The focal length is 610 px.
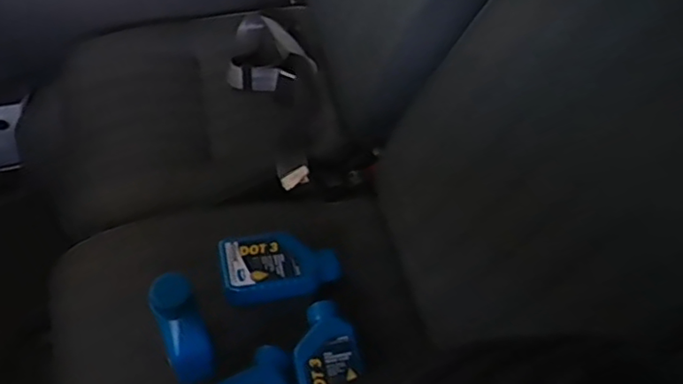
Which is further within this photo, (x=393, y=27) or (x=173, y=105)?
(x=173, y=105)

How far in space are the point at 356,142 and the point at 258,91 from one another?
8.21 inches

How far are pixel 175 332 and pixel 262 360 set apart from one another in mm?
108

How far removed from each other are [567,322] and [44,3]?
108.0 centimetres

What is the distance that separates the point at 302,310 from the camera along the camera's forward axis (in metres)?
0.740

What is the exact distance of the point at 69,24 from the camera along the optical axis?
1205 millimetres

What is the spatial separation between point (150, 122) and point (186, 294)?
0.525m

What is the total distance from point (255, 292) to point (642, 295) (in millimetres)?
430

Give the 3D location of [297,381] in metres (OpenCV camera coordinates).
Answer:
(-0.048, 0.208, 0.664)

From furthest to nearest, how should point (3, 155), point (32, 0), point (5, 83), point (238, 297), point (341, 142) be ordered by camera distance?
point (3, 155)
point (5, 83)
point (32, 0)
point (341, 142)
point (238, 297)

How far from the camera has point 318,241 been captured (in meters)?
0.776

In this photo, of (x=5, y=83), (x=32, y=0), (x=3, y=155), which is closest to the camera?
(x=32, y=0)

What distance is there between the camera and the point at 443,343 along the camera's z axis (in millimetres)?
786

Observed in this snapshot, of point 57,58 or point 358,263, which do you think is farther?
point 57,58

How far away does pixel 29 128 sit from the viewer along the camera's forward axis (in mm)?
1378

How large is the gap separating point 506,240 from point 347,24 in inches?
15.67

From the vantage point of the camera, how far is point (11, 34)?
119.3cm

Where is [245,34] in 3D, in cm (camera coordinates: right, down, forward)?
(-18.4, -30.2, 115.7)

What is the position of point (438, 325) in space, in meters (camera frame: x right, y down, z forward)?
(0.127, 0.175, 0.796)

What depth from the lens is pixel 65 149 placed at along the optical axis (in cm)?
102.8

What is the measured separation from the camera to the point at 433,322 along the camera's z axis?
2.621 feet

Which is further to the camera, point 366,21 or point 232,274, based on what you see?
point 366,21

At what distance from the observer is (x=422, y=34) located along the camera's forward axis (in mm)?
772
